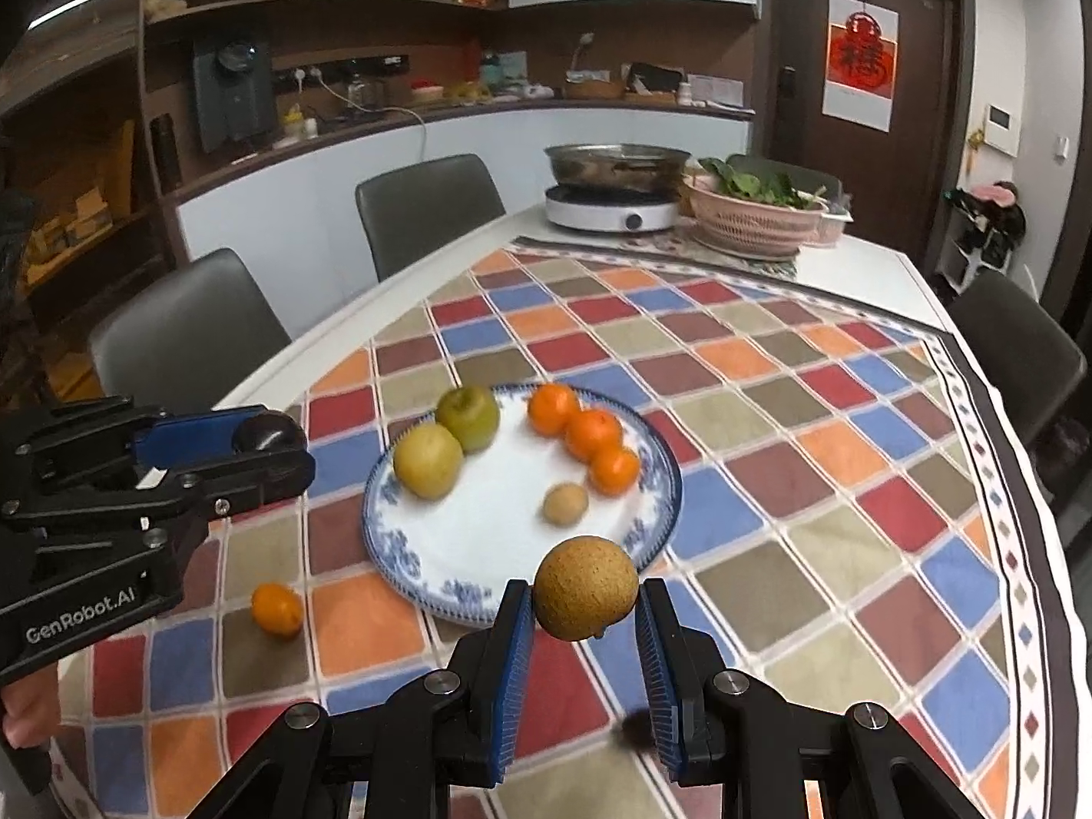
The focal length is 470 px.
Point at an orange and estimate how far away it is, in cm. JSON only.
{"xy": [276, 608], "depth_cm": 22.6}
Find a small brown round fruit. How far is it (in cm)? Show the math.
Pixel: (584, 590)
Opposite edges: (538, 622), (625, 553)
Size in the image = sqrt((625 - 538)**2 + (622 - 553)**2) = 111 px
Physical size ~ 2.8 cm
Depth = focal length * physical size / size in the image = 470 * 2.8 / 111 = 11.9 cm
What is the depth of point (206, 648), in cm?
22.3
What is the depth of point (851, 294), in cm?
61.7
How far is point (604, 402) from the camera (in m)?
0.378
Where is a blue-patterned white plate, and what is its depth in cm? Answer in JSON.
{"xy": [451, 555], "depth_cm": 28.4}
